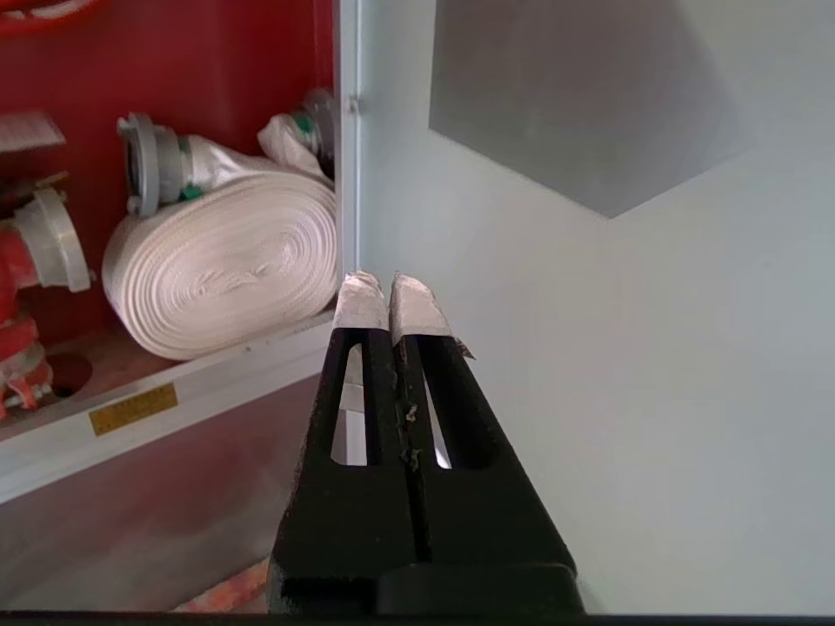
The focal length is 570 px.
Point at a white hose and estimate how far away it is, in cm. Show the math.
Pixel: (221, 266)
Opposite edges: (112, 305), (334, 227)
Span in the image = √((334 − 112)² + (305 − 227)²) = 235 px
True span ≈ 26.5 cm
Distance from the camera = focal length × true span ÷ span in the image = 570 × 26.5 ÷ 235 = 64.3 cm
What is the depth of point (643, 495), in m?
0.349
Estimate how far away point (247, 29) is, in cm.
64.2
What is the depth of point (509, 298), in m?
0.426
